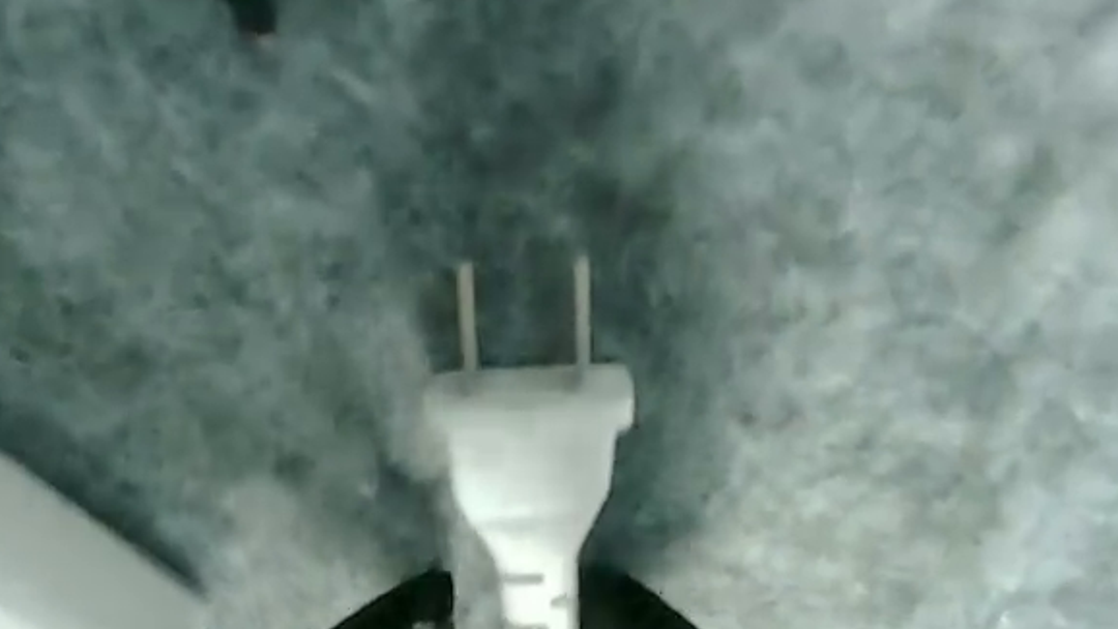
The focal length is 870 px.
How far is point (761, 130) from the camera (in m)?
0.095
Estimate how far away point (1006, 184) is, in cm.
9.7
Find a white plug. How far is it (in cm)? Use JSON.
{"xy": [529, 434], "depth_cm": 9.6}
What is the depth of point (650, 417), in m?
0.108
